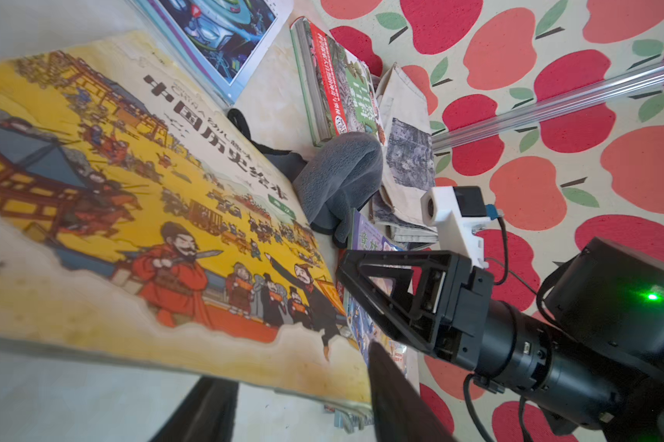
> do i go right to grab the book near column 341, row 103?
Yep
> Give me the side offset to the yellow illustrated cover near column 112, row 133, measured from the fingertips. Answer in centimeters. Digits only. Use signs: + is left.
10.8
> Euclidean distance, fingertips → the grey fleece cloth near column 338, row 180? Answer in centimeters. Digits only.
20.8
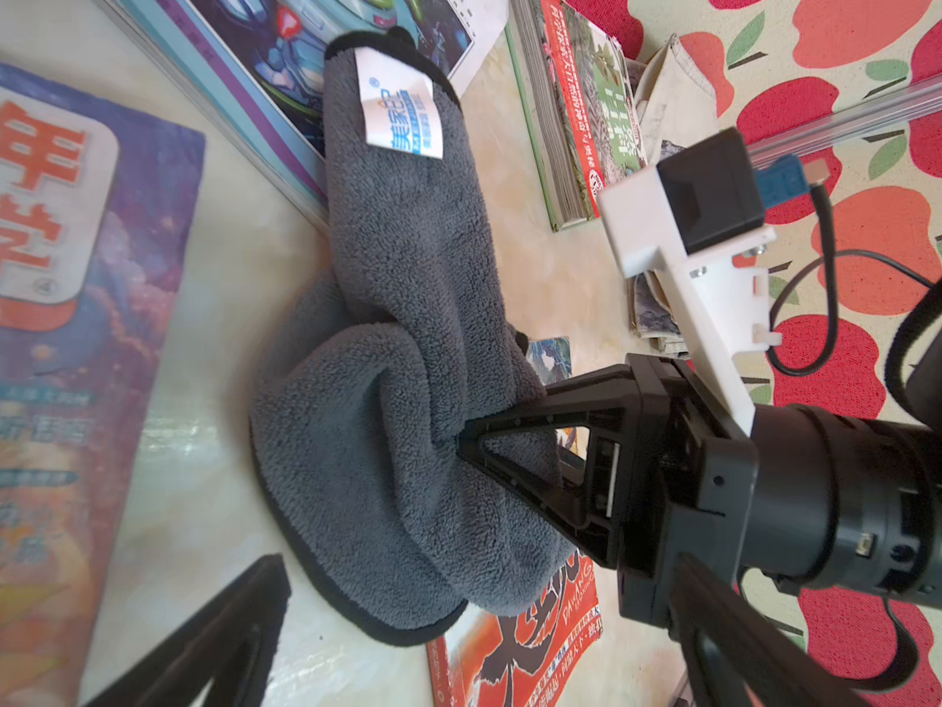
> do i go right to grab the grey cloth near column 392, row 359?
Nope
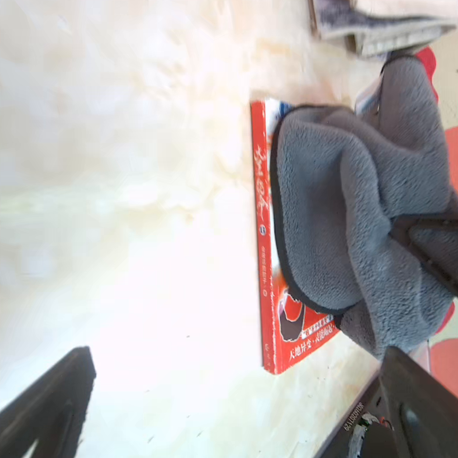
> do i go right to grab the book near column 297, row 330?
Yep
